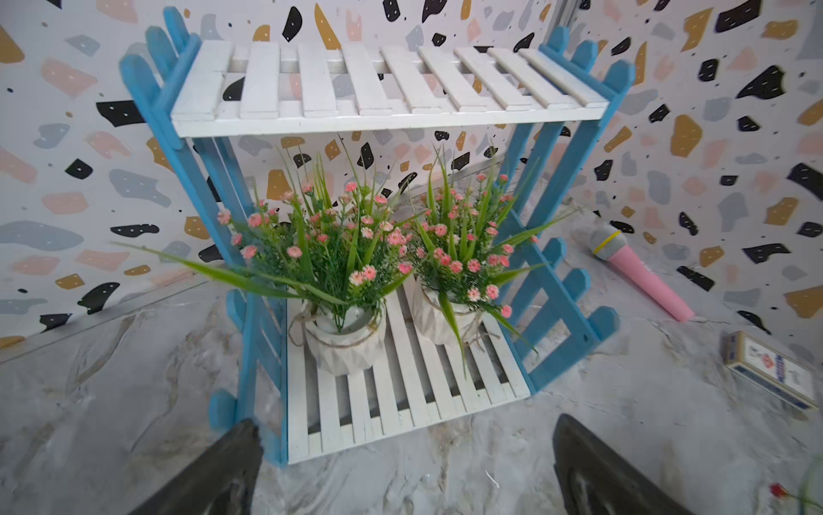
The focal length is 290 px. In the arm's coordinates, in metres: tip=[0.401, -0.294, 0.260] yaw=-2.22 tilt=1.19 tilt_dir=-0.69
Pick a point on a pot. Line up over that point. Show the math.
Pot: pixel (347, 351)
Spot straight below the gripper: (379, 501)
Gap right in the image: about -0.041 m
Gap up in the image: about 0.106 m
Image right, in the arm's axes = (cos(yaw), sin(yaw)) = (cos(-2.22), sin(-2.22)) = (-0.605, -0.797)
Image up, in the arm's axes = (-sin(yaw), cos(yaw)) = (0.797, -0.605)
Move = gap right * image right + gap up * image up = -0.041 * (-0.605, -0.797) + 0.106 * (0.797, -0.605) = (0.109, -0.031) m
Goal = tip + move = (0.401, -0.294) + (0.109, -0.031) = (0.510, -0.325) m
Length of the move = sqrt(0.109^2 + (-0.031)^2) = 0.113 m
Lined up before the move (within 0.02 m)? 0.113 >= 0.02, so no
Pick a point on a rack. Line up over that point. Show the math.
Rack: pixel (184, 110)
Spot straight below the gripper: (379, 501)
Gap right in the image: about -0.117 m
Gap up in the image: about 0.128 m
Image right, in the arm's axes = (cos(yaw), sin(yaw)) = (cos(-2.22), sin(-2.22)) = (-0.605, -0.797)
Image up, in the arm's axes = (-sin(yaw), cos(yaw)) = (0.797, -0.605)
Move = gap right * image right + gap up * image up = -0.117 * (-0.605, -0.797) + 0.128 * (0.797, -0.605) = (0.173, 0.016) m
Goal = tip + move = (0.401, -0.294) + (0.173, 0.016) = (0.574, -0.278) m
Length of the move = sqrt(0.173^2 + 0.016^2) = 0.174 m
Lined up before the move (within 0.02 m)? 0.174 >= 0.02, so no
